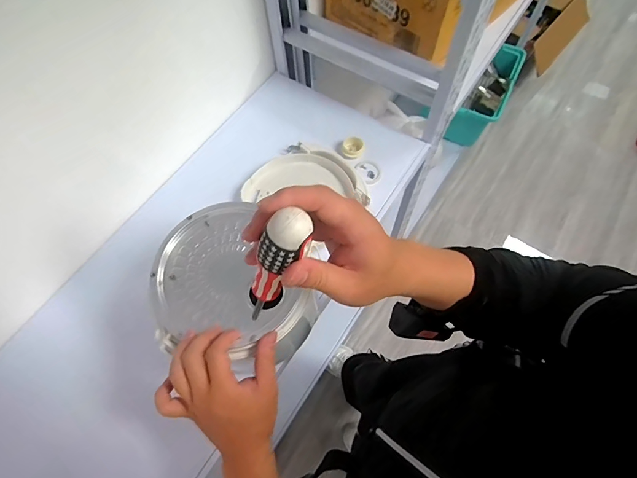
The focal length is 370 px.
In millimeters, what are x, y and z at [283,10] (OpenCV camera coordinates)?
(-73, -479, 767)

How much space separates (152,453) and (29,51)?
2.273ft

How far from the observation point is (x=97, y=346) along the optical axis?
2.078 ft

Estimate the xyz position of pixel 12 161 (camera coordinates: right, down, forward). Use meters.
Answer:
(-0.540, -0.138, 0.654)

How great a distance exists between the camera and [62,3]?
0.621m

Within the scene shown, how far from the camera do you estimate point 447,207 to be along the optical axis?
6.429 ft

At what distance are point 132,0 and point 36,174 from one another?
36.0 centimetres

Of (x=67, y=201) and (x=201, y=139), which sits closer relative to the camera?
(x=67, y=201)

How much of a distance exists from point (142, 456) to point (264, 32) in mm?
821

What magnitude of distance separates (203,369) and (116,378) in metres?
0.331

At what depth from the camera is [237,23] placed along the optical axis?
0.740 m

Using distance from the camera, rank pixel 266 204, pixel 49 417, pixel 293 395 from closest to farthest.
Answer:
pixel 266 204, pixel 49 417, pixel 293 395

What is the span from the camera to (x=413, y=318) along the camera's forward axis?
0.392m

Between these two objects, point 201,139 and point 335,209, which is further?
point 201,139

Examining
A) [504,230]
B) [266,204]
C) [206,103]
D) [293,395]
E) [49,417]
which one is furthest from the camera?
[504,230]

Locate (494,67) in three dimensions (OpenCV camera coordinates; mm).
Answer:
(823, -800, 1714)

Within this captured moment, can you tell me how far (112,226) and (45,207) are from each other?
11.6cm

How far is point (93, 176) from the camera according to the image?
0.729 meters

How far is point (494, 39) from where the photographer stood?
3.150 feet

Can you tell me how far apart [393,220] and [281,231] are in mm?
775

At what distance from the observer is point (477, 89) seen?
1.577 meters

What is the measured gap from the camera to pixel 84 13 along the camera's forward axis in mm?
640

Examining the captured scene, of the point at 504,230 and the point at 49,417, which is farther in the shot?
the point at 504,230
